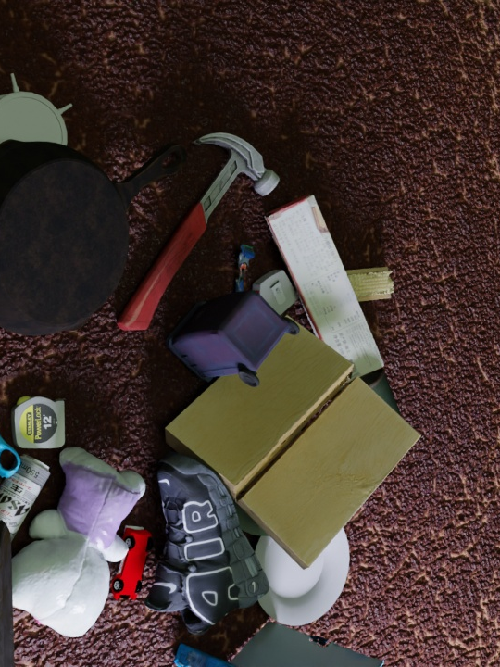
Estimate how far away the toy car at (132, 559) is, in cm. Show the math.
Endpoints: (140, 527), (122, 598)
Actual span ≈ 9.4 cm
Apparent span = √((140 - 122)² + (598 - 527)²) = 73 px
Focal length ≈ 850 px
Depth = focal length · actual span / apparent span = 850 · 9.4 / 73 = 109.5 cm
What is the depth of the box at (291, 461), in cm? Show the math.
Endpoints: (214, 381), (357, 513)
Actual span ≈ 26.0 cm
Apparent span = √((357 - 214)² + (513 - 381)²) = 195 px
Depth = focal length · actual span / apparent span = 850 · 26.0 / 195 = 113.3 cm
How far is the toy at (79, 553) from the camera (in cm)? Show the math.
Endpoints: (112, 466), (40, 624)
Actual span ≈ 20.7 cm
Apparent span = √((112 - 40)² + (624 - 466)²) = 174 px
Depth = focal length · actual span / apparent span = 850 · 20.7 / 174 = 101.1 cm
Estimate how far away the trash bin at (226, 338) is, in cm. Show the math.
Endpoints: (262, 297), (198, 377)
Actual span ≈ 13.1 cm
Apparent span = √((262 - 198)² + (377 - 297)²) = 102 px
Depth = focal length · actual span / apparent span = 850 · 13.1 / 102 = 109.2 cm
